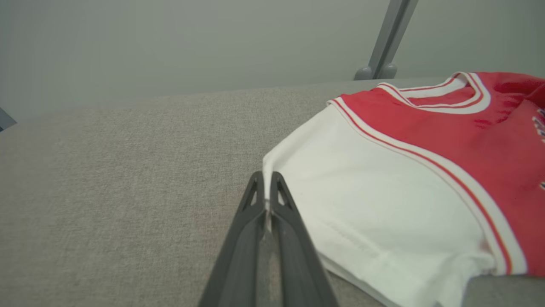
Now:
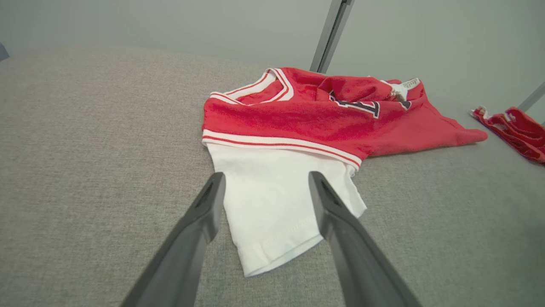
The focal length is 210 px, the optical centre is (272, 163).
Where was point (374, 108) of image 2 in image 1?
out of view
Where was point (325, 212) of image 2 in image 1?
on the gripper
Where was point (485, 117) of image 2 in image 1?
out of view
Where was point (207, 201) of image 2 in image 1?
on the gripper
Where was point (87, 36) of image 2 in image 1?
[78, 74]
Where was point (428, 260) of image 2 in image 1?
out of view
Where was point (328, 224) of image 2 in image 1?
on the gripper
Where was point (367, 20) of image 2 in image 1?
out of view
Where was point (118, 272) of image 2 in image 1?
out of view
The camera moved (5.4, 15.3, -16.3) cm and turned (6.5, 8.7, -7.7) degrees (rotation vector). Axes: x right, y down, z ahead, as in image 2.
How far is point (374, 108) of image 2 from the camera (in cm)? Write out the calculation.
In image 1: out of view, so can't triangulate
Depth by eye ≈ 24.3 cm
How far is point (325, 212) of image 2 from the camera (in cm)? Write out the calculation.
In image 1: it moves with the camera, so can't triangulate
Depth by eye ≈ 8.0 cm
